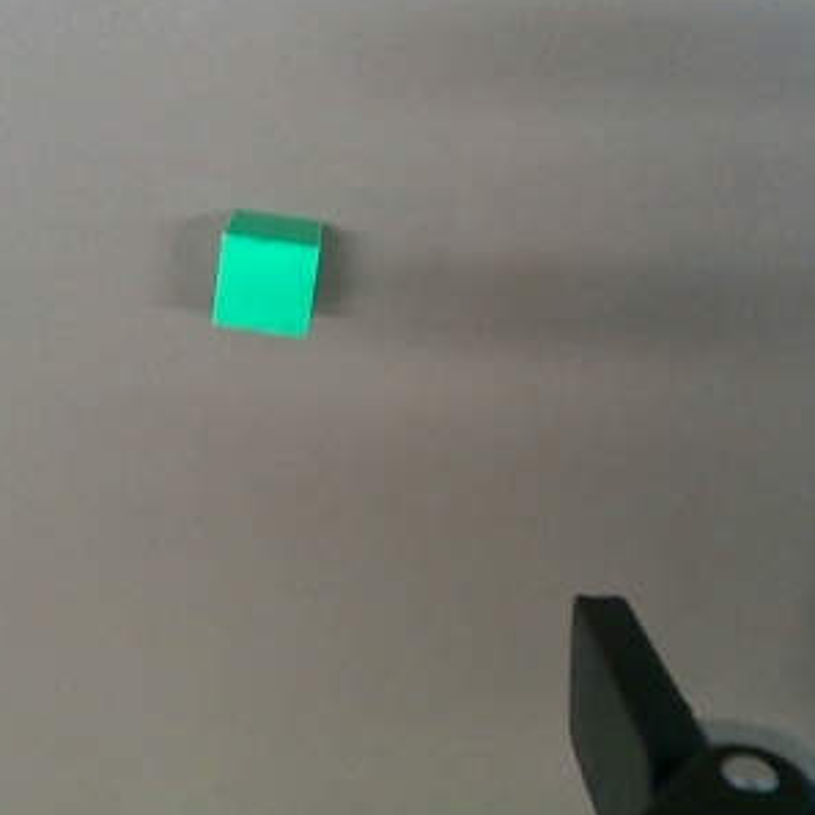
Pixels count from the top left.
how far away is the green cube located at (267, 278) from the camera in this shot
I'd say 15 inches.
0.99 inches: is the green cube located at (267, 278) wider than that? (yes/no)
yes
